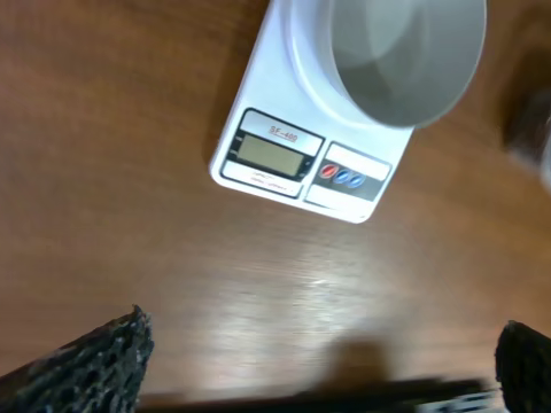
Input: Would you agree or disagree that, from the camera's view, the display is not on the gripper's left?
Output: disagree
Input: If the gripper was sweeping leftward in the camera view to line up with the display and stopped now, which describes its error, stopped short or overshot?
Output: stopped short
